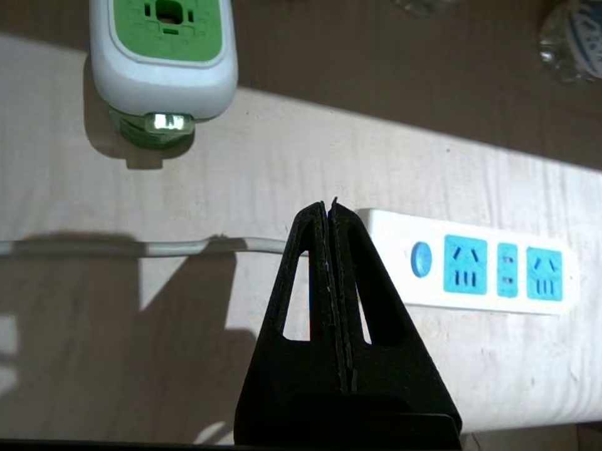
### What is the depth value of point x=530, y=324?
0.29 m

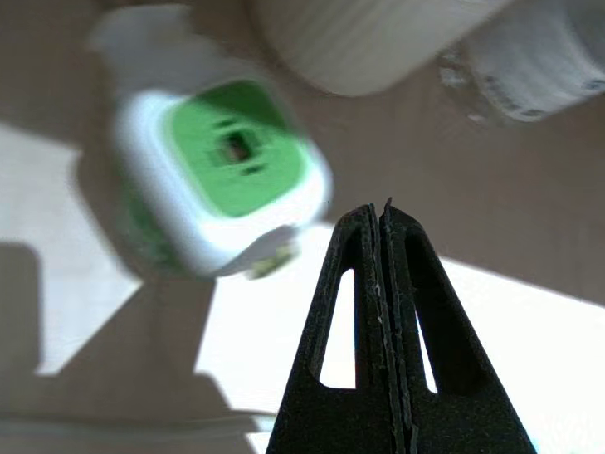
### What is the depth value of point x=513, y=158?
0.31 m

